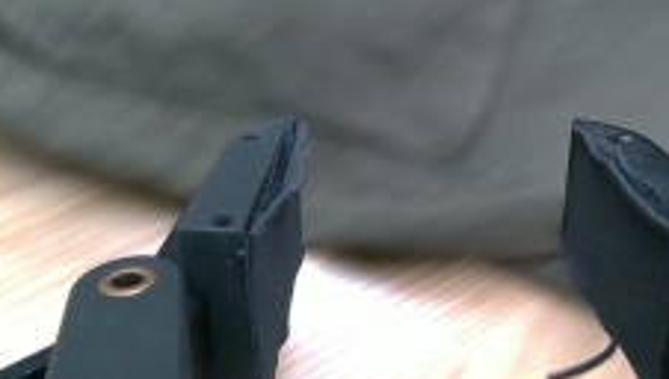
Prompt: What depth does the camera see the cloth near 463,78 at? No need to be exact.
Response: Approximately 20cm

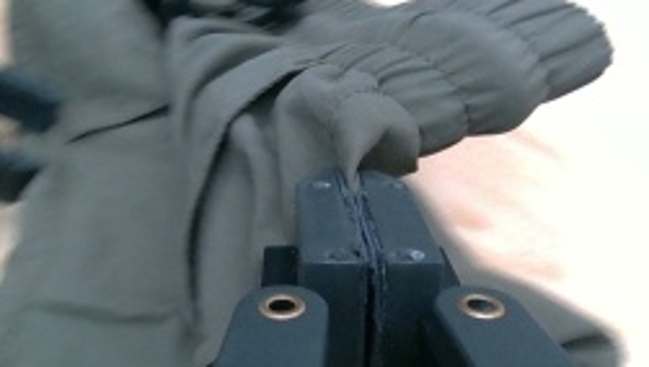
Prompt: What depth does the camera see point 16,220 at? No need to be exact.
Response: Approximately 24cm

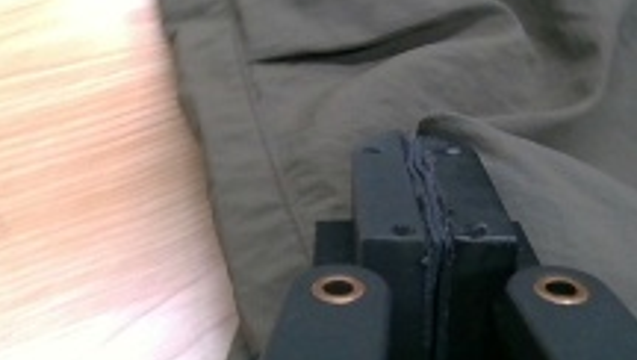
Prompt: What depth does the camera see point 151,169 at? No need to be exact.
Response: Approximately 19cm

